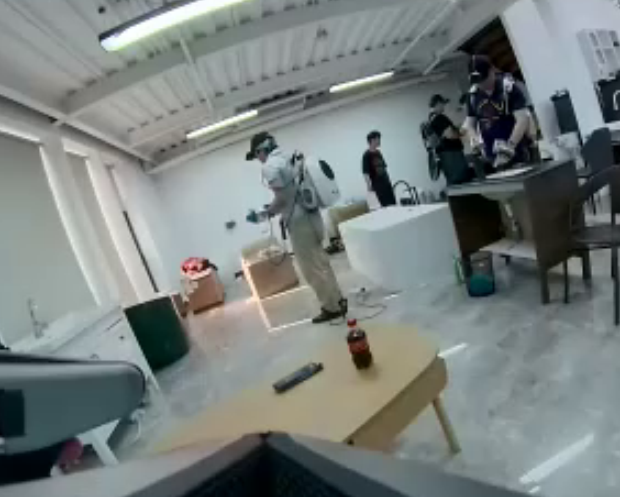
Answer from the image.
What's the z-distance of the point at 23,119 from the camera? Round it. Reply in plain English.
The distance between the lens and the point at 23,119 is 2.3 m.
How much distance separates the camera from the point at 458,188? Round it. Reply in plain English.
The distance between the camera and the point at 458,188 comes out to 2.3 m.
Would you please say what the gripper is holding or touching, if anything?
Nothing that can be seen.
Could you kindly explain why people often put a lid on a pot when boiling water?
A lid traps heat and steam, so the water boils faster and uses less energy.
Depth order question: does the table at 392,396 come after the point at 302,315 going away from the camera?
no
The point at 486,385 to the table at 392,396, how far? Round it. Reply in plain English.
Measured in 3D, the distance from the point at 486,385 to the table at 392,396 is 0.8 m.
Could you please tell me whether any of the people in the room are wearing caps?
Yes, some of the people are wearing dark caps.
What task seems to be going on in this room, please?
Several people, some wearing backpack-like gear, seem to be working with their hands at different spots in the room, though the exact task isn't clear.
